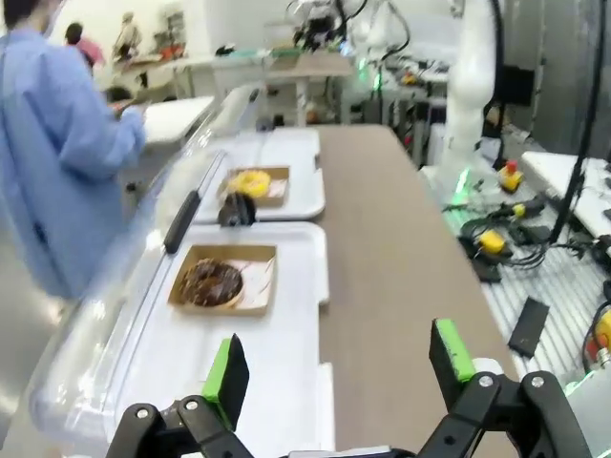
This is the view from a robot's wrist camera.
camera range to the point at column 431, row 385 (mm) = 367
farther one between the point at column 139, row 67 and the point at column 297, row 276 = point at column 139, row 67
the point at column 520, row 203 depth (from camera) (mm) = 868
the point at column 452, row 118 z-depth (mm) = 881
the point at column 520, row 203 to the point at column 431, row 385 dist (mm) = 743
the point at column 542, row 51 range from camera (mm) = 2720
